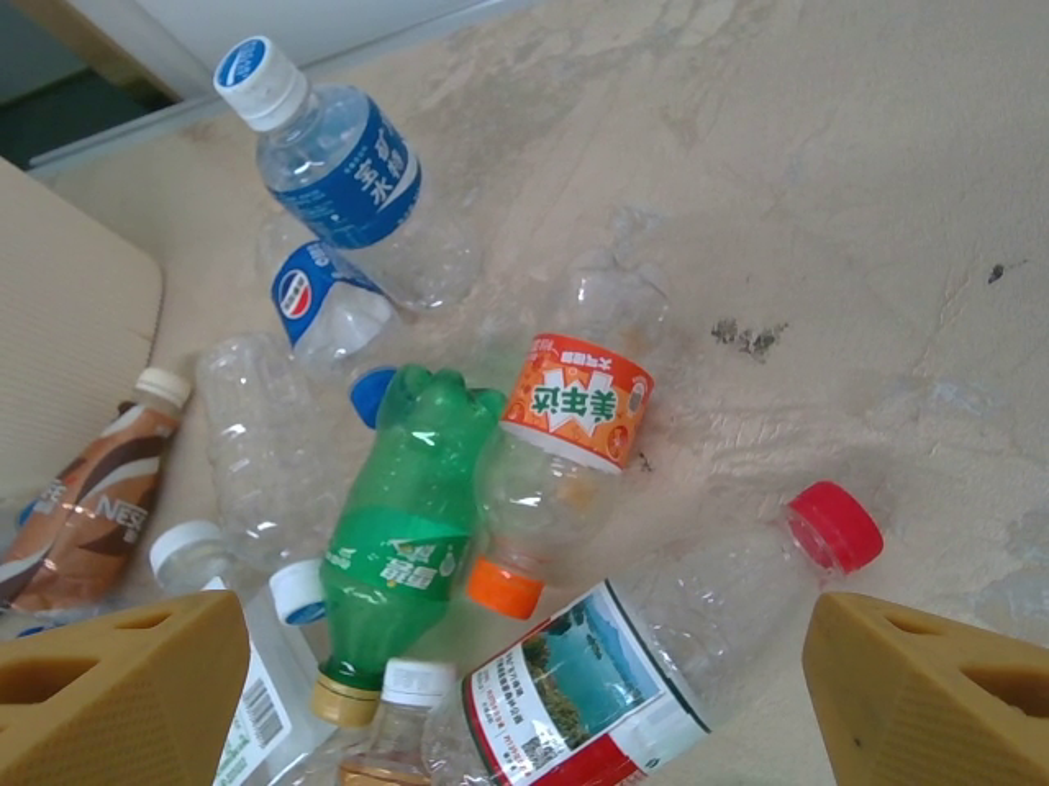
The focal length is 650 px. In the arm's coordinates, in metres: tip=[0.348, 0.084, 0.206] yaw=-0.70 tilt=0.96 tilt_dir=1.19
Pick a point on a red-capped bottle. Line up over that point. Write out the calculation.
Red-capped bottle: pixel (656, 655)
Where the gripper would land: (720, 657)
Gap right in the image ≈ -0.013 m
Gap up in the image ≈ 0.000 m
Image right, in the arm's axes = (cos(yaw), sin(yaw)) = (cos(-0.70), sin(-0.70)) = (0.765, -0.644)
Image up, in the arm's axes = (-sin(yaw), cos(yaw)) = (0.644, 0.765)
Move = gap right × image right + gap up × image up = -0.013 × (0.765, -0.644) + 0.000 × (0.644, 0.765) = (-0.010, 0.008) m
Goal = tip + move = (0.348, 0.084) + (-0.010, 0.008) = (0.338, 0.092) m
Length of the move = √((-0.010)² + 0.008²) = 0.013 m
Lined up already (within 0.02 m)? 0.013 < 0.02, so yes
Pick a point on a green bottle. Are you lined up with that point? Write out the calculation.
Green bottle: pixel (402, 524)
Where the gripper would land: (720, 657)
Gap right in the image ≈ -0.121 m
Gap up in the image ≈ 0.052 m
Image right, in the arm's axes = (cos(yaw), sin(yaw)) = (cos(-0.70), sin(-0.70)) = (0.765, -0.644)
Image up, in the arm's axes = (-sin(yaw), cos(yaw)) = (0.644, 0.765)
Move = gap right × image right + gap up × image up = -0.121 × (0.765, -0.644) + 0.052 × (0.644, 0.765) = (-0.059, 0.118) m
Goal = tip + move = (0.348, 0.084) + (-0.059, 0.118) = (0.289, 0.202) m
Length of the move = √((-0.059)² + 0.118²) = 0.132 m
Lined up (within 0.02 m)? 0.132 ≥ 0.02, so no
